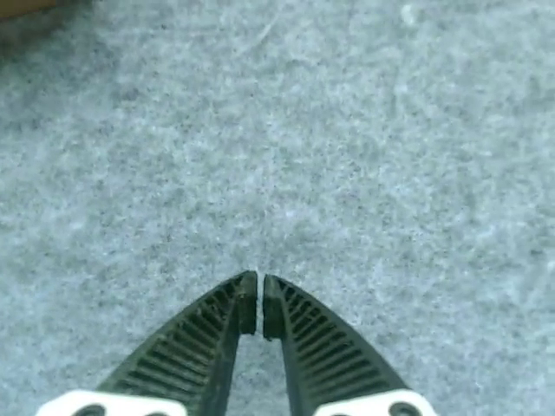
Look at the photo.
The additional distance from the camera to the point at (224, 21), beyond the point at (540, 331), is 0.029 m.
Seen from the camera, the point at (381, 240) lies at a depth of 0.138 m.
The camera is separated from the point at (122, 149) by 0.153 m.
